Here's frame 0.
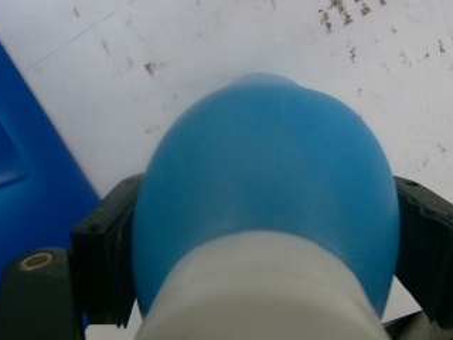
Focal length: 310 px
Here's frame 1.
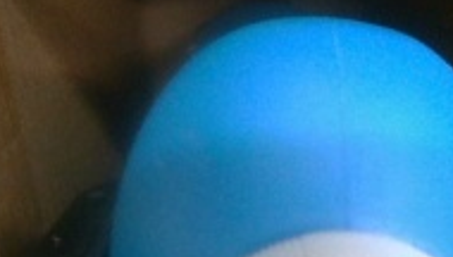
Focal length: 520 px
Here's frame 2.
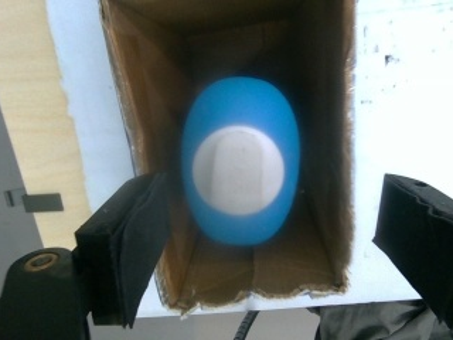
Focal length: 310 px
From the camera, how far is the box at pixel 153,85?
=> 16.8 centimetres
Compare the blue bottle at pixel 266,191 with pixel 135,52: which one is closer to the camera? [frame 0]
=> The blue bottle at pixel 266,191
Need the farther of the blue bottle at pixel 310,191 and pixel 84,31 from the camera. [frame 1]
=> Pixel 84,31
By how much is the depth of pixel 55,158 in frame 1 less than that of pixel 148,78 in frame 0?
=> 12.6 centimetres
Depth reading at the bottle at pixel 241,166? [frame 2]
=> 11.5 centimetres
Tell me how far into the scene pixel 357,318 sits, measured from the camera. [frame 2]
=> 43.3 centimetres
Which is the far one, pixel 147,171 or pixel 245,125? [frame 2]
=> Pixel 147,171
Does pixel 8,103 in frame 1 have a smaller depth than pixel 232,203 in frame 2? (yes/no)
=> Yes
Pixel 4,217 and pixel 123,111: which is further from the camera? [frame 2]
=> Pixel 4,217
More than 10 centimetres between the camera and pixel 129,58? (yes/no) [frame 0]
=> Yes
